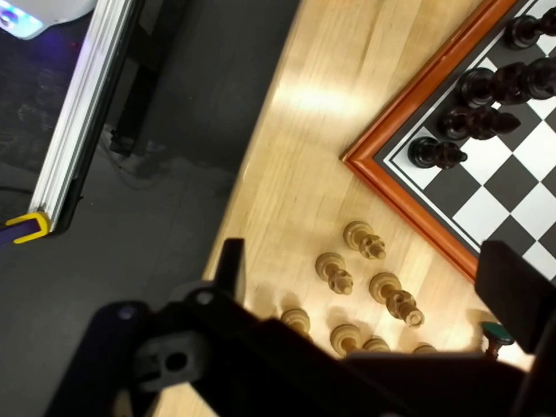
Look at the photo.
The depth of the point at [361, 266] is 40.9 centimetres.
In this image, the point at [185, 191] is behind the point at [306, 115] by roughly 103.3 centimetres.
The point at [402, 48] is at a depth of 37.8 centimetres.
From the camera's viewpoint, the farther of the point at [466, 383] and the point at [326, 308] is the point at [326, 308].
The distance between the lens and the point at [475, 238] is 39.1 centimetres.
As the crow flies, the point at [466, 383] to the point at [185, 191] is 137.6 centimetres.
